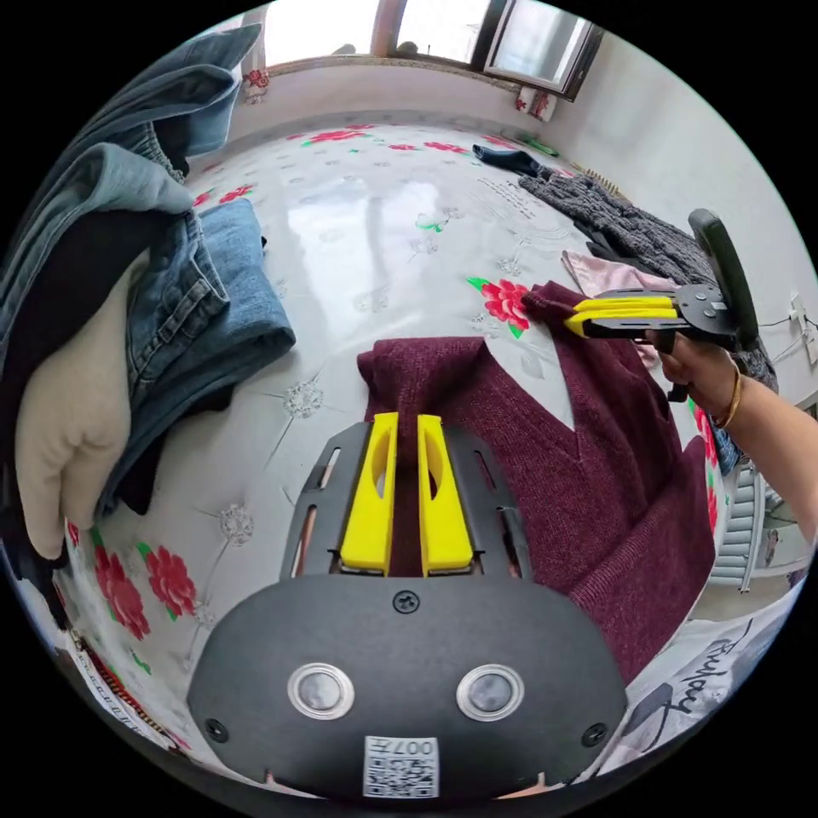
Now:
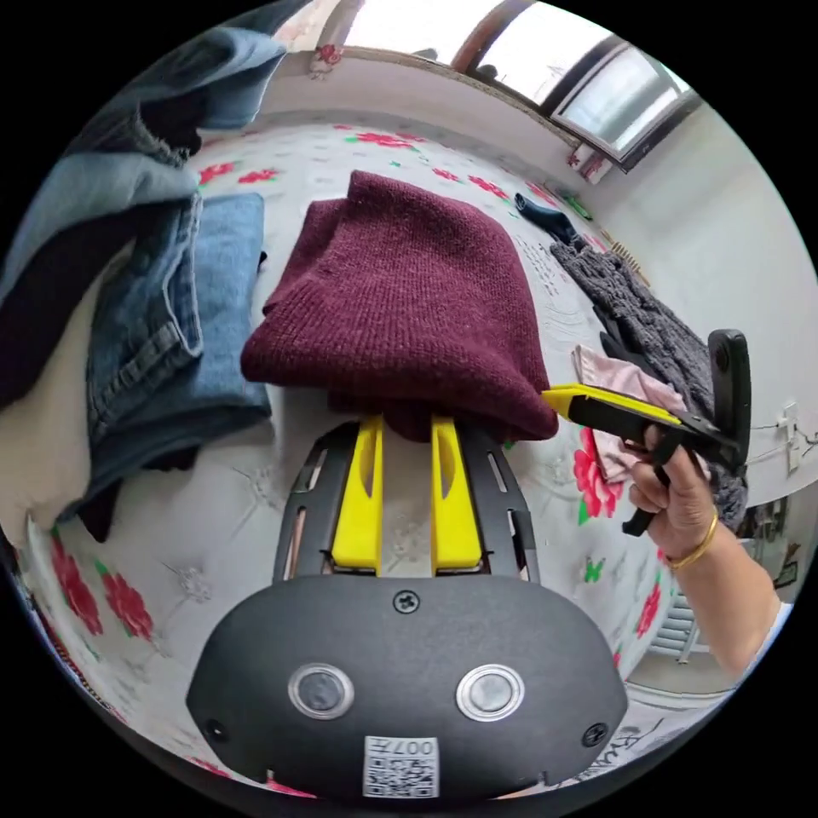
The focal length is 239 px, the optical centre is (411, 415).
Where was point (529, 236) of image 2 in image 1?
[495, 177]
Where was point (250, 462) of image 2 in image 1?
[283, 384]
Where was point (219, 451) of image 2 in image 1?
[253, 384]
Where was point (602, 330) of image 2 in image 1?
[588, 240]
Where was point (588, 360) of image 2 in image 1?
[578, 261]
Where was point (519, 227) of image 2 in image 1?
[483, 172]
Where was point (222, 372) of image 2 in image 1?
[249, 309]
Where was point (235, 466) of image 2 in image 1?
[269, 392]
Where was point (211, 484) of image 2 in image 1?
[248, 415]
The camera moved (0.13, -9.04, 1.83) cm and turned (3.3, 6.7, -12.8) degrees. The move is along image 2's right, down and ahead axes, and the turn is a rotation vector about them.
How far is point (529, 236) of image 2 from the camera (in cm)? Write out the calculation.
Same point in image 1: (495, 177)
Lens distortion: too large to triangulate
Depth ≈ 47.7 cm
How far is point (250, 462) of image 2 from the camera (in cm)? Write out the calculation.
Same point in image 1: (283, 384)
Lens distortion: too large to triangulate
Depth ≈ 18.5 cm
